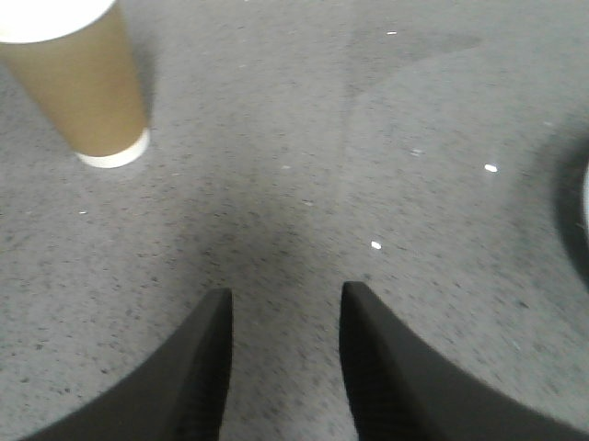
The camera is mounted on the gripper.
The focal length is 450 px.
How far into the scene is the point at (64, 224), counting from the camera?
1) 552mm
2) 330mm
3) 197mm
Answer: 2
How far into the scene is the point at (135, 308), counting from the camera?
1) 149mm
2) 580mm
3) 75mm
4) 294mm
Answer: 4
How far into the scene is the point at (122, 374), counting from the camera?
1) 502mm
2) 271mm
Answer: 2
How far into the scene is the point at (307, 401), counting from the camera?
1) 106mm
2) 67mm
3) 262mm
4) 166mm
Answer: 3
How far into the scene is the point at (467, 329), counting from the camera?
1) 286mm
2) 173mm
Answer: 1
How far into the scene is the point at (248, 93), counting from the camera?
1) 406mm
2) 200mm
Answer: 1
